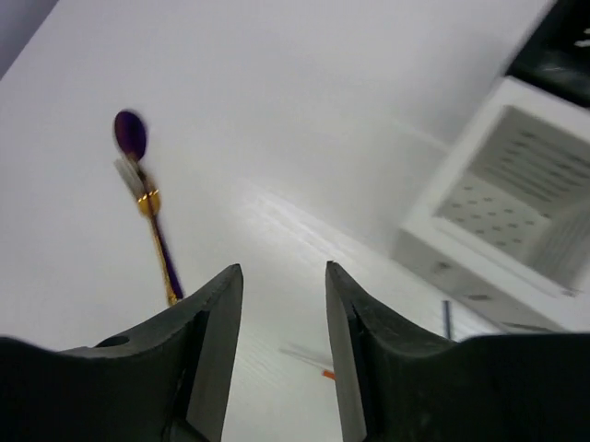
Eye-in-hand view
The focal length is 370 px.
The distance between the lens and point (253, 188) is 36.2 cm.
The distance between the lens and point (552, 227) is 27.7 cm.
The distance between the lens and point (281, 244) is 34.4 cm.
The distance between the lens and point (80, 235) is 39.4 cm.
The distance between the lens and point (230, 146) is 37.7 cm.
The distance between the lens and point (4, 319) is 39.2 cm.
